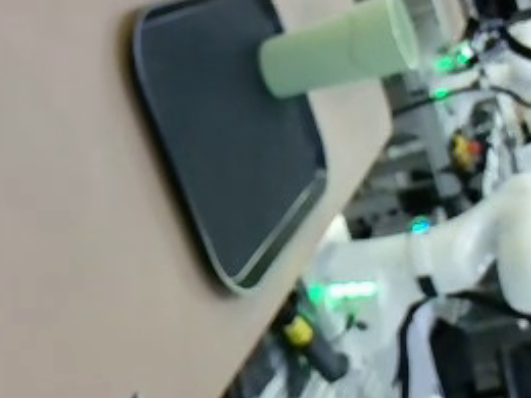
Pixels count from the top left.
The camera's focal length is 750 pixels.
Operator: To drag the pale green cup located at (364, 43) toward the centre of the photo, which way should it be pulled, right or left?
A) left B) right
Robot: A
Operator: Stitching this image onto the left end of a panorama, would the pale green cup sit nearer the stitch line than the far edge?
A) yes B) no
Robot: A
